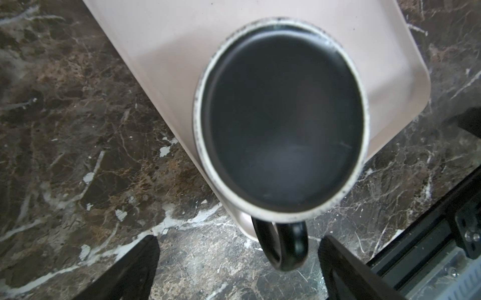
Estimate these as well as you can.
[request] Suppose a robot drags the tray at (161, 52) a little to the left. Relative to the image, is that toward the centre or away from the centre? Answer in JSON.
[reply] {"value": "away from the centre"}
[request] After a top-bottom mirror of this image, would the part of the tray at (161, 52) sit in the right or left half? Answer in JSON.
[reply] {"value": "left"}
